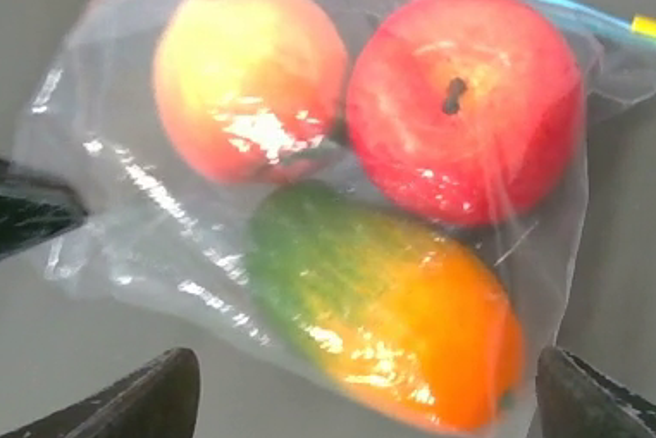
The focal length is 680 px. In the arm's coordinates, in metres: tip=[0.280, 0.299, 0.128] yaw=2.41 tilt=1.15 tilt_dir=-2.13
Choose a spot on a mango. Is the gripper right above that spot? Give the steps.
Mango: at (384, 304)
Where the gripper would land: (431, 380)
Offset right in the picture ≈ -0.014 m
Offset up in the picture ≈ 0.023 m
Picture right, in the arm's axes = (cos(yaw), sin(yaw)) = (cos(2.41), sin(2.41)) = (-0.744, 0.668)
Picture up, in the arm's axes = (-sin(yaw), cos(yaw)) = (-0.668, -0.744)
Move = offset right × picture right + offset up × picture up = -0.014 × (-0.744, 0.668) + 0.023 × (-0.668, -0.744) = (-0.005, -0.026) m
Target = tip + move = (0.280, 0.299) + (-0.005, -0.026) = (0.275, 0.273) m
Length of the move = √((-0.005)² + (-0.026)²) = 0.026 m
Lined up (within 0.02 m)? 0.026 ≥ 0.02, so no
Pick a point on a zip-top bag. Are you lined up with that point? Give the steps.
Zip-top bag: at (333, 173)
Where the gripper would land: (431, 380)
Offset right in the picture ≈ -0.035 m
Offset up in the picture ≈ 0.071 m
Picture right, in the arm's axes = (cos(yaw), sin(yaw)) = (cos(2.41), sin(2.41)) = (-0.744, 0.668)
Picture up, in the arm's axes = (-sin(yaw), cos(yaw)) = (-0.668, -0.744)
Move = offset right × picture right + offset up × picture up = -0.035 × (-0.744, 0.668) + 0.071 × (-0.668, -0.744) = (-0.021, -0.076) m
Target = tip + move = (0.280, 0.299) + (-0.021, -0.076) = (0.259, 0.223) m
Length of the move = √((-0.021)² + (-0.076)²) = 0.079 m
Lined up (within 0.02 m)? 0.079 ≥ 0.02, so no
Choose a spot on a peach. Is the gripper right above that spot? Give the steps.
Peach: at (250, 75)
Where the gripper would land: (431, 380)
Offset right in the picture ≈ -0.055 m
Offset up in the picture ≈ 0.100 m
Picture right, in the arm's axes = (cos(yaw), sin(yaw)) = (cos(2.41), sin(2.41)) = (-0.744, 0.668)
Picture up, in the arm's axes = (-sin(yaw), cos(yaw)) = (-0.668, -0.744)
Move = offset right × picture right + offset up × picture up = -0.055 × (-0.744, 0.668) + 0.100 × (-0.668, -0.744) = (-0.026, -0.111) m
Target = tip + move = (0.280, 0.299) + (-0.026, -0.111) = (0.254, 0.188) m
Length of the move = √((-0.026)² + (-0.111)²) = 0.114 m
Lined up (within 0.02 m)? 0.114 ≥ 0.02, so no
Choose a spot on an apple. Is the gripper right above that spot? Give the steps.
Apple: at (464, 104)
Where the gripper would land: (431, 380)
Offset right in the picture ≈ 0.014 m
Offset up in the picture ≈ 0.081 m
Picture right, in the arm's axes = (cos(yaw), sin(yaw)) = (cos(2.41), sin(2.41)) = (-0.744, 0.668)
Picture up, in the arm's axes = (-sin(yaw), cos(yaw)) = (-0.668, -0.744)
Move = offset right × picture right + offset up × picture up = 0.014 × (-0.744, 0.668) + 0.081 × (-0.668, -0.744) = (-0.065, -0.051) m
Target = tip + move = (0.280, 0.299) + (-0.065, -0.051) = (0.215, 0.248) m
Length of the move = √((-0.065)² + (-0.051)²) = 0.083 m
Lined up (within 0.02 m)? 0.083 ≥ 0.02, so no
